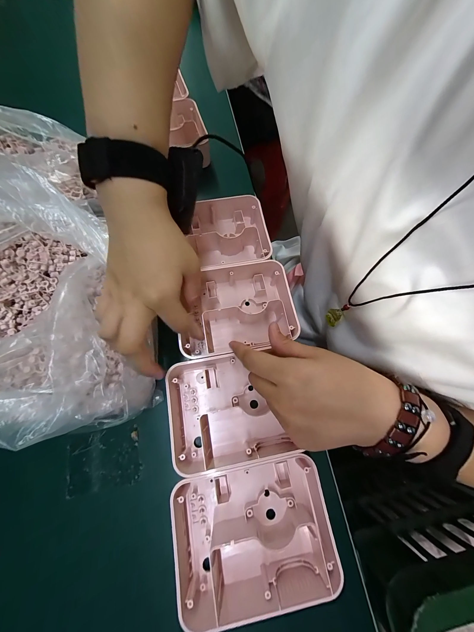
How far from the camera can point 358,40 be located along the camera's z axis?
0.139 meters

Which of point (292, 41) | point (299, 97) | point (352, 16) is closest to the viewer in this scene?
point (352, 16)

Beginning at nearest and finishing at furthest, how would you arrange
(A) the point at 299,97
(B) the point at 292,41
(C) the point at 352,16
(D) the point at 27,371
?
(C) the point at 352,16 → (B) the point at 292,41 → (A) the point at 299,97 → (D) the point at 27,371

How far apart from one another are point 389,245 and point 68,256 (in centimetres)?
31.5

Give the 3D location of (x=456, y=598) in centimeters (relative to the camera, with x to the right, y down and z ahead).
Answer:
(14.8, 19.1, 15.4)

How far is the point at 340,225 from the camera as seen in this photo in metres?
0.198

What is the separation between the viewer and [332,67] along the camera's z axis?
0.157 m

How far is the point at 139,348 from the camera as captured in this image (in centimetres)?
17.5

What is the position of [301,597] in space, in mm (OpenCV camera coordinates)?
(49, 216, 175)

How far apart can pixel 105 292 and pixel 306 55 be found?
230mm

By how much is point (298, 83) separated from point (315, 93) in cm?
1.6

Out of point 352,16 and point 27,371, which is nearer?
point 352,16

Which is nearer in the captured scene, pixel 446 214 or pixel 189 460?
pixel 446 214

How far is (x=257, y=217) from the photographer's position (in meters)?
0.302

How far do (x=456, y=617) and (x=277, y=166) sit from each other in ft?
3.797

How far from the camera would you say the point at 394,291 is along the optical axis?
0.579ft

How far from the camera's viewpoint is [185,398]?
0.812 feet

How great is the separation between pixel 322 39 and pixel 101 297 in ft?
0.792

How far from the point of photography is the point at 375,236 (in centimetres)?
16.7

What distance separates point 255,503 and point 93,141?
1.049ft

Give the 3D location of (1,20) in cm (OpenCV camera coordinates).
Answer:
(-53.9, -67.5, 52.1)

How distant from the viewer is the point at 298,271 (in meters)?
0.358

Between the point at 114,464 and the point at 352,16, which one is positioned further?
the point at 114,464
